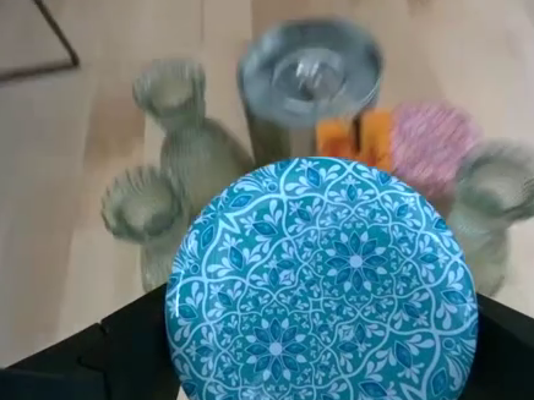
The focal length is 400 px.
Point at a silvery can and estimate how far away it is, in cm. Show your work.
Position in the image: (309, 75)
Endpoints: (243, 101), (379, 71)
Span in pixels = sqrt((379 - 243)^2 + (101 - 71)^2) = 139 px
Real span ≈ 7.1 cm
Distance from the camera = focal length * real span / span in pixels = 400 * 7.1 / 139 = 20.4 cm
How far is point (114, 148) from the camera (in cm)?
31.3
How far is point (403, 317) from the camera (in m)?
0.075
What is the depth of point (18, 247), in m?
0.280
